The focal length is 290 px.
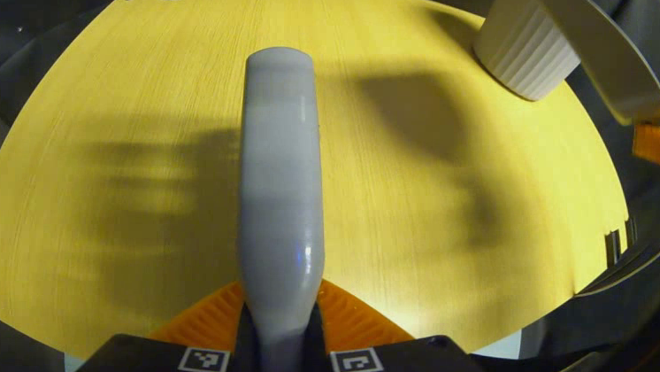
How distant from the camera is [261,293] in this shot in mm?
84

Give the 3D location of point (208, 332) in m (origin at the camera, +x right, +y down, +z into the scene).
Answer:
(-0.040, 0.061, 0.082)

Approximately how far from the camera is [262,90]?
0.097 metres

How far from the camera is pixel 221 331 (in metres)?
0.084

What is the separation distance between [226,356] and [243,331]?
20 mm

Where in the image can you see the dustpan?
[593, 40]

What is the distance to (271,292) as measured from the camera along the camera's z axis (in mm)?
83

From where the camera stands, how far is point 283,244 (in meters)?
0.084

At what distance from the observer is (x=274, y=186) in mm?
88

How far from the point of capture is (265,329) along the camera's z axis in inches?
3.40

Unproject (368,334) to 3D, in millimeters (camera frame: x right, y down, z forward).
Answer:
(16, 62, 91)

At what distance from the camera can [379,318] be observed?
102mm

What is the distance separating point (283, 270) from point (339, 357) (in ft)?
0.120

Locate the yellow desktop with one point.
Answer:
(115,182)

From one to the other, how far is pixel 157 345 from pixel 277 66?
12.3cm

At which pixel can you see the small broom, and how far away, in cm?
[281, 163], 9.0 cm

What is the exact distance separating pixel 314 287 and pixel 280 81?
8.5cm

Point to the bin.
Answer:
(525, 55)
